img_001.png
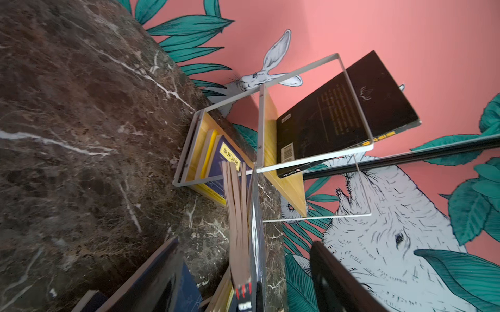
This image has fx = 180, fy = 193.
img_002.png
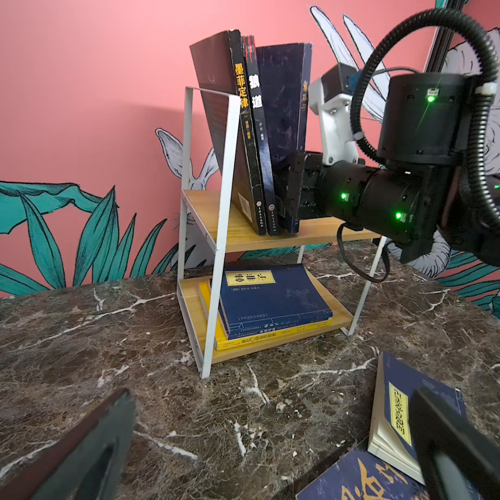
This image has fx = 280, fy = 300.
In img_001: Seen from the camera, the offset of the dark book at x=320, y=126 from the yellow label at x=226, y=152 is 17.9 cm to the right, 4.2 cm up and 15.8 cm back.
